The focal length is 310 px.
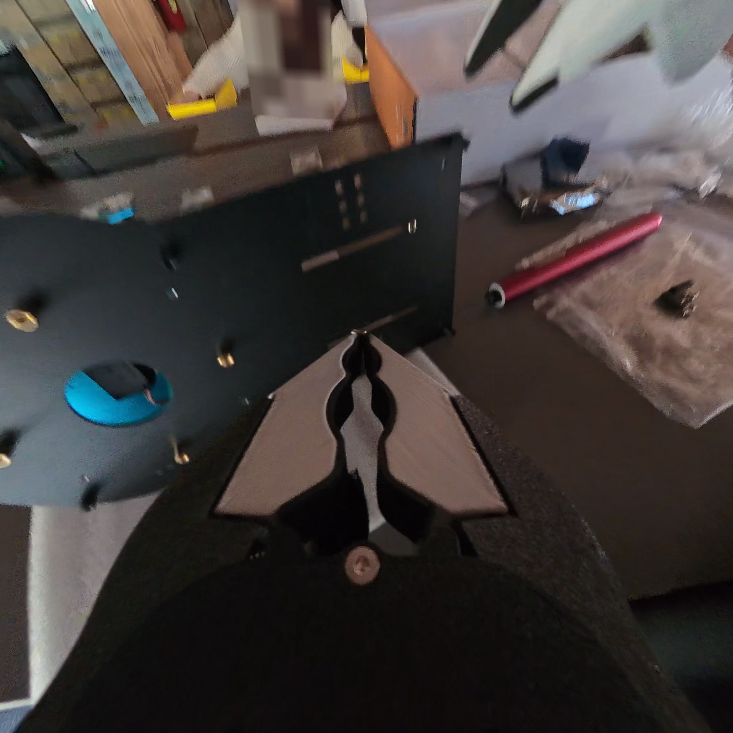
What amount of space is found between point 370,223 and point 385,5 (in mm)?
776

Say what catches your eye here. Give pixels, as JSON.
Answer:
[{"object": "small screw", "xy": [358, 332]}]

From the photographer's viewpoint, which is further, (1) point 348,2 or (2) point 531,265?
(1) point 348,2

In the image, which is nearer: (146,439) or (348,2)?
(146,439)

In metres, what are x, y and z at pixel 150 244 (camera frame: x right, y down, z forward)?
(-0.084, -0.048, 0.120)

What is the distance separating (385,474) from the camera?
7.2 centimetres

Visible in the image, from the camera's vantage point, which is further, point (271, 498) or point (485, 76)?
point (485, 76)

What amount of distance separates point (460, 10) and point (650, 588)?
2.150 feet

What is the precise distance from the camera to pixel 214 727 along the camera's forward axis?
3.7cm

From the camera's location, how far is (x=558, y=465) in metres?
0.185

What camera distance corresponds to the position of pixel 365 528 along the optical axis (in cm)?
17.6

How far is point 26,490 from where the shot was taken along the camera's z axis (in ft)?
0.503

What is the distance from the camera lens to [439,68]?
1.144 feet

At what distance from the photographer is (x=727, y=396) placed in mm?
190

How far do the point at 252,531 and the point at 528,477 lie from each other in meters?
0.061

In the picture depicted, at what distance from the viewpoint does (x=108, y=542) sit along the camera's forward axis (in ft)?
0.610

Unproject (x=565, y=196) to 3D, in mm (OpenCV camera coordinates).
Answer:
(187, -160, 289)

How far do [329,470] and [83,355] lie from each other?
5.13 inches
